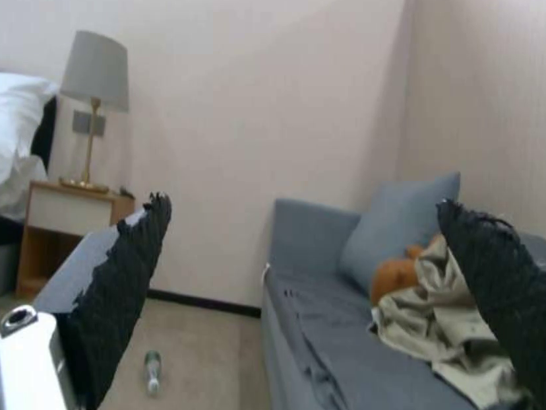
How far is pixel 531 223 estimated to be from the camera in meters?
1.09

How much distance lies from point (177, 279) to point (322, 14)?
1551 millimetres

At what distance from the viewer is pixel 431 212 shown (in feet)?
4.17

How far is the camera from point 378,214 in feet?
5.19

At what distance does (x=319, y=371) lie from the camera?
0.63 m

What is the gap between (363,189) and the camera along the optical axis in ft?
6.85

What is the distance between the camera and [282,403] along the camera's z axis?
83.7 cm

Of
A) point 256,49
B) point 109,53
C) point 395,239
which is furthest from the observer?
point 256,49

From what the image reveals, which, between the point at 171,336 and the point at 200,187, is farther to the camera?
the point at 200,187

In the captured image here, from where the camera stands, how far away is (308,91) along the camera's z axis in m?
2.05

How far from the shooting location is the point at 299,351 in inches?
29.45

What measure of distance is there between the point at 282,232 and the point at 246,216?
26.9 centimetres

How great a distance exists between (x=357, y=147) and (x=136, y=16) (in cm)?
149.5

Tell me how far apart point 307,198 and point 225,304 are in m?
0.72

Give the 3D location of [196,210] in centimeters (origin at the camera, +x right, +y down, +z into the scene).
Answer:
(-47.0, 2.9, 197.9)

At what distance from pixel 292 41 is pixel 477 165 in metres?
1.20

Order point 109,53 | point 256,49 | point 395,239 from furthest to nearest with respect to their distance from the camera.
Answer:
point 256,49, point 109,53, point 395,239

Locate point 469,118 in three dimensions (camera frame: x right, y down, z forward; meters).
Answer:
(0.906, -0.299, 1.465)

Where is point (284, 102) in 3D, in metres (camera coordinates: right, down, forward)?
(0.075, -0.484, 2.036)

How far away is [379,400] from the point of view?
22.39 inches

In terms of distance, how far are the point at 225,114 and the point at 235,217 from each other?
1.584ft

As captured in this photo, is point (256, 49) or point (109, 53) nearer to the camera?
point (109, 53)
